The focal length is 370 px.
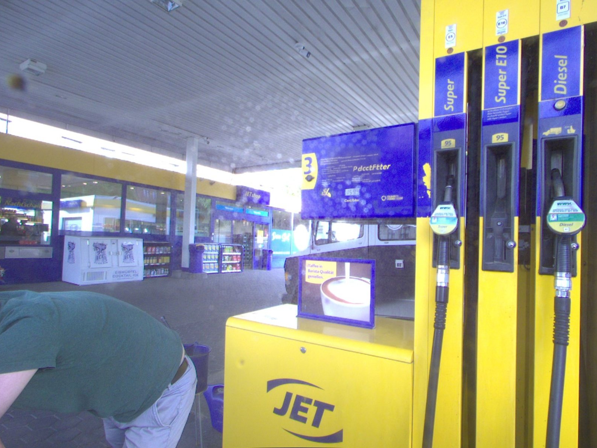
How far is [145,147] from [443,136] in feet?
46.3

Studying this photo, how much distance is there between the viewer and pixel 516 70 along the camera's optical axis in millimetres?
1090

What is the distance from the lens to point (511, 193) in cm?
129

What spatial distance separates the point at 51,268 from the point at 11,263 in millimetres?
922

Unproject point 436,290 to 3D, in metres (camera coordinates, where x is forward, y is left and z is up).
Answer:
(5.02, -1.88, -0.87)

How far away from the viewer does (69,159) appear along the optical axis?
9.88 metres

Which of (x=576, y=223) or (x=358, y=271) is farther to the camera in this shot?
(x=358, y=271)

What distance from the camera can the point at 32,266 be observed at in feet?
30.2

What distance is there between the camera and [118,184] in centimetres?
1204

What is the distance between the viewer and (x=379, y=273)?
5.50 metres

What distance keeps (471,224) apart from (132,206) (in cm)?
1787

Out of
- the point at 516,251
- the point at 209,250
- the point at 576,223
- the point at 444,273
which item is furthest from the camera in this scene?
the point at 209,250

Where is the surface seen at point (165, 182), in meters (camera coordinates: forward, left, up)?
(12.44, 4.54, 1.37)

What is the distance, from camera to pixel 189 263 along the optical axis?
12.3 meters

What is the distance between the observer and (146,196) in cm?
1499

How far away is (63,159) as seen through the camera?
9752 millimetres

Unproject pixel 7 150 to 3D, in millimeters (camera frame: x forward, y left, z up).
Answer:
(8678, 6927, 1670)

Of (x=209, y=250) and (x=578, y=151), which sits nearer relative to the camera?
(x=578, y=151)

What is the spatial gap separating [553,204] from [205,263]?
13087mm

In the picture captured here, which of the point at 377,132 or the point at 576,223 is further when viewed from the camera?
the point at 377,132

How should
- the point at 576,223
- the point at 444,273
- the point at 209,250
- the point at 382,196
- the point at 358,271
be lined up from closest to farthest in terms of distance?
the point at 576,223, the point at 382,196, the point at 444,273, the point at 358,271, the point at 209,250

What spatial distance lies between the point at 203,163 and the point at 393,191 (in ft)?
51.3

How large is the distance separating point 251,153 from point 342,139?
13.5 meters
